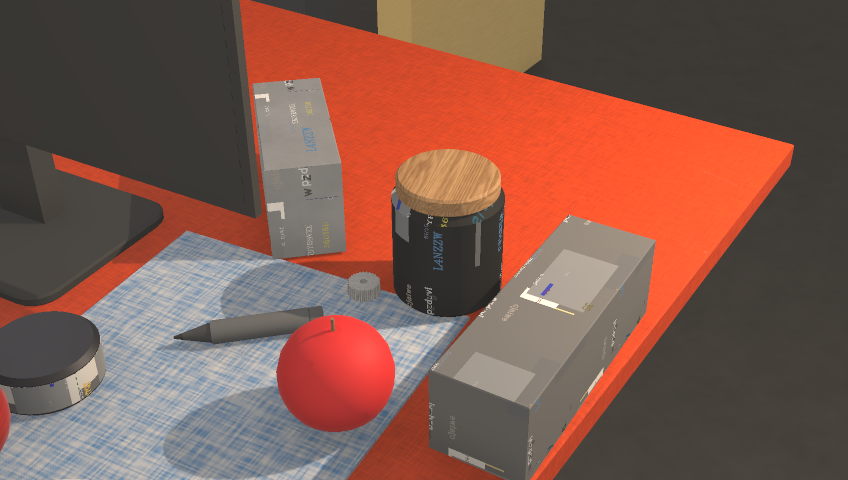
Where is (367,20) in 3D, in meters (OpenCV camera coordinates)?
(-0.159, -0.618, 3.049)

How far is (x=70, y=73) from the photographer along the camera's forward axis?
83.4 centimetres

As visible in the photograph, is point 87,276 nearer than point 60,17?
No

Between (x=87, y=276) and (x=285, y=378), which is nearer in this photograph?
(x=285, y=378)

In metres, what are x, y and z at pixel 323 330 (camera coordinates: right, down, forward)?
(-0.068, 0.061, 0.734)

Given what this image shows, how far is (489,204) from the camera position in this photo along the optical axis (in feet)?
2.696

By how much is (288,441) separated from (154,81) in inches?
10.98

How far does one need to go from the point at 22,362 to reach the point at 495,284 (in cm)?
36.1

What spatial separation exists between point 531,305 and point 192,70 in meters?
0.292

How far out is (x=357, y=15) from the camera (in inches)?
121.23

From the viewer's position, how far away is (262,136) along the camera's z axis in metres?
0.933

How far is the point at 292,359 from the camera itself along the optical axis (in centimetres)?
72.7

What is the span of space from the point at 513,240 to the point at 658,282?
13.4 cm

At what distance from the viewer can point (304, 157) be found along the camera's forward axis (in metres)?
0.902

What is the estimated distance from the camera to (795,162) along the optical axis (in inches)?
93.39

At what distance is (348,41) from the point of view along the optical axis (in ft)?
4.353

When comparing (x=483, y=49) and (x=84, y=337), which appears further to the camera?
(x=483, y=49)
